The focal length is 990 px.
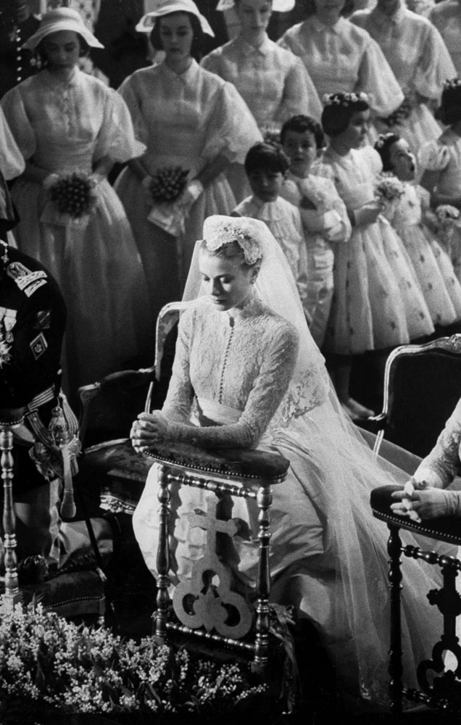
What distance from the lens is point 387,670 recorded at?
381 cm

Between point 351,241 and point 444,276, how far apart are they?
0.48 meters

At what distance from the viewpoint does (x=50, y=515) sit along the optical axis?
4738mm

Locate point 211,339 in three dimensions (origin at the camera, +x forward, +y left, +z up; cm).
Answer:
(389, 8, 9)

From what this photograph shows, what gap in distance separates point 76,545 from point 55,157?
6.16 feet

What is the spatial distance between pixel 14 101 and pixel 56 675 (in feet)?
8.63

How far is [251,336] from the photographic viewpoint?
3812 millimetres

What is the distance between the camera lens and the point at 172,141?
479 cm

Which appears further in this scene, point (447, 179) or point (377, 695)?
point (447, 179)

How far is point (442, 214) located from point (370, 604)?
1936 millimetres

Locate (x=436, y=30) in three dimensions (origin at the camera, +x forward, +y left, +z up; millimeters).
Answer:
(4688, -973, 1564)

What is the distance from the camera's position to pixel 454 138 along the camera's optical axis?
4.79 metres

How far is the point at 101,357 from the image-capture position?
4934 millimetres

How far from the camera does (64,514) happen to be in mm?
4379

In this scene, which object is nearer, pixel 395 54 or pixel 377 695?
pixel 377 695

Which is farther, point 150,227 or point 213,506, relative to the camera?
point 150,227

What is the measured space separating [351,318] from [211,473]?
5.28ft

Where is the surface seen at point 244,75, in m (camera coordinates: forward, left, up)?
(4.73, -0.07, 1.36)

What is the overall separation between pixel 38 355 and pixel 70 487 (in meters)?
0.60

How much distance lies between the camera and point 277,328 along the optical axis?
3.79 meters

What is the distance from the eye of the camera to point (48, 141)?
4.73 m
